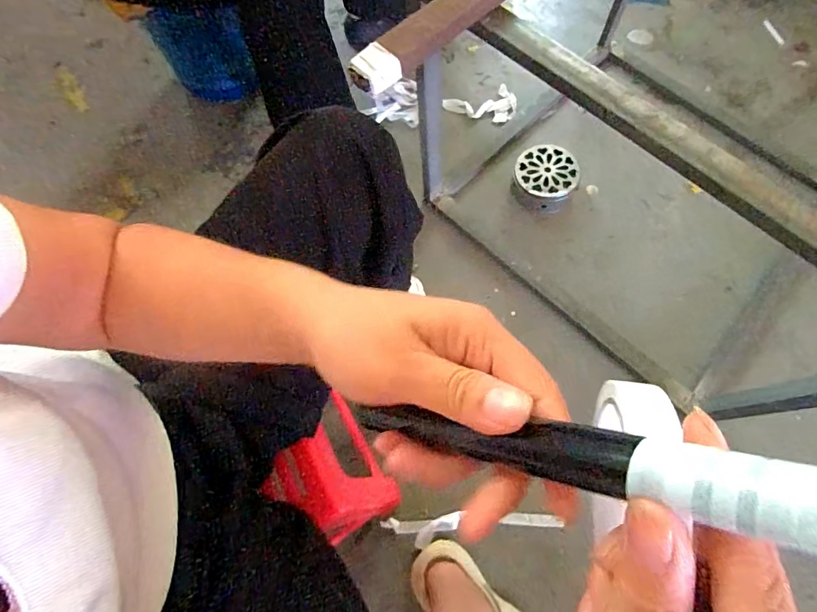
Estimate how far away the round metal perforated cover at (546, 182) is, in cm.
96.4
